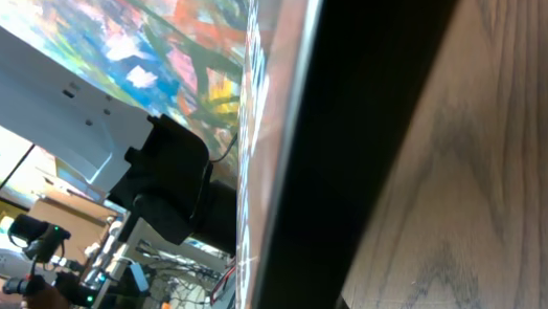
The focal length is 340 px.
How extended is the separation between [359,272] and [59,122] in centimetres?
24.6

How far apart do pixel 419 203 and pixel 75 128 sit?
0.836 feet

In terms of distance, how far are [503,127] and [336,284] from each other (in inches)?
7.48

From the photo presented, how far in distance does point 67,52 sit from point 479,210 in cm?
140.7

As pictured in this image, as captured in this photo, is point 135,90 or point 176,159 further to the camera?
point 135,90

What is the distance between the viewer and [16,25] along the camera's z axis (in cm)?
117.6

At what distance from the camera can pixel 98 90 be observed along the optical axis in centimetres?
27.6

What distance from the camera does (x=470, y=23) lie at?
263mm

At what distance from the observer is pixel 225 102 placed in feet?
3.917

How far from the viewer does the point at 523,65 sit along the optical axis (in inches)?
7.93

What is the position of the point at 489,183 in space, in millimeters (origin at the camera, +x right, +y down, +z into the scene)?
(118, 16, 184)

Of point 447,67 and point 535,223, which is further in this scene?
point 447,67

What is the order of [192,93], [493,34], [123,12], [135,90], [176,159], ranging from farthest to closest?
[135,90] → [192,93] → [123,12] → [176,159] → [493,34]

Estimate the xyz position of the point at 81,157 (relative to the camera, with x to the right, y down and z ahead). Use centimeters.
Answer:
(-15.2, 0.2, 26.6)

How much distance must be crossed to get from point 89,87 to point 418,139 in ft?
0.853

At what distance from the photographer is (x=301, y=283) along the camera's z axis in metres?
0.054

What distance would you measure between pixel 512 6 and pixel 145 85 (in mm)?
1212

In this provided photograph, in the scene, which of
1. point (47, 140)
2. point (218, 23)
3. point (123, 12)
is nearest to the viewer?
point (47, 140)

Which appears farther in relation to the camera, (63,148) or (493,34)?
(63,148)

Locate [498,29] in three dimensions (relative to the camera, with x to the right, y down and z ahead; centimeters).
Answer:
(15.6, -8.7, 23.3)

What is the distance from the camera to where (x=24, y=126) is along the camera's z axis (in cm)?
24.8

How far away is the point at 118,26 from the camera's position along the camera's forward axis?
102.1 cm

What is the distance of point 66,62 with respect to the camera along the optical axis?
1269mm
